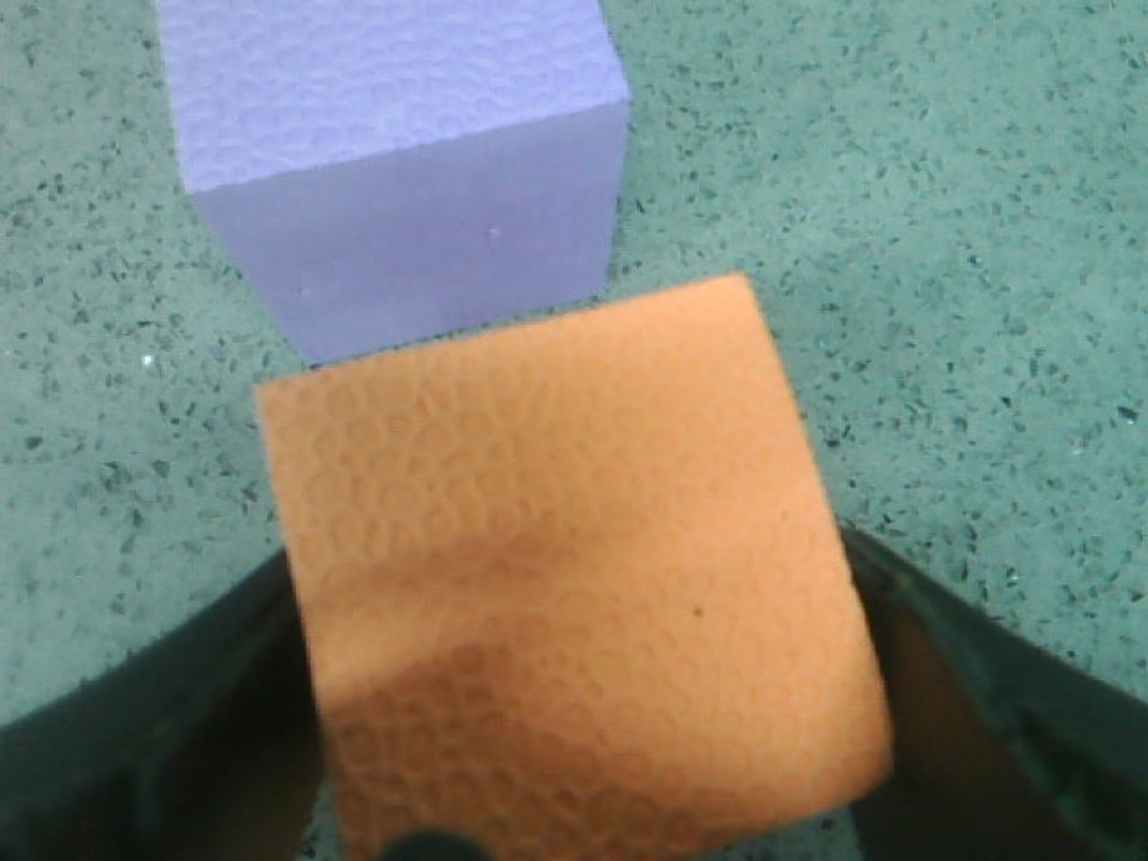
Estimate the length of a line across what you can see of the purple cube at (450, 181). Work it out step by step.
Real size ≈ 6.2 cm
Edge pixels: (183, 181), (617, 181)
Apparent size = 617 - 183 = 434 px
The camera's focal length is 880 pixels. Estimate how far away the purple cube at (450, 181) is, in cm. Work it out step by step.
Distance from the camera = focal length * real size / apparent size = 880 * 6.2 / 434 = 12.6 cm
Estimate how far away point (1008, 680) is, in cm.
7.7
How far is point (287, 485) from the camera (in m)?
0.09
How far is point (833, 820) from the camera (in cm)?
14.1
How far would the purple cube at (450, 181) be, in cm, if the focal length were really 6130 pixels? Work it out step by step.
Distance from the camera = focal length * real size / apparent size = 6130 * 6.2 / 434 = 87.6 cm
